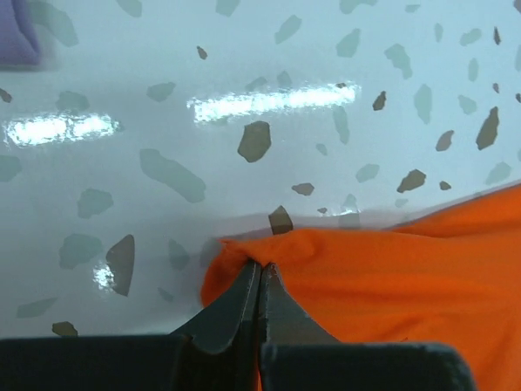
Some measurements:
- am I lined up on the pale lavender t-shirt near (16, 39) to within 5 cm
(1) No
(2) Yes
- (1) No
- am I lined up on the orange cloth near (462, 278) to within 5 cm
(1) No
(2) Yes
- (1) No
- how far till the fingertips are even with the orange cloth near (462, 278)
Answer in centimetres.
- 2.2 cm
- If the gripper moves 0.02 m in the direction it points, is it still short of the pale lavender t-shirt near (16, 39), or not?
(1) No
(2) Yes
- (2) Yes
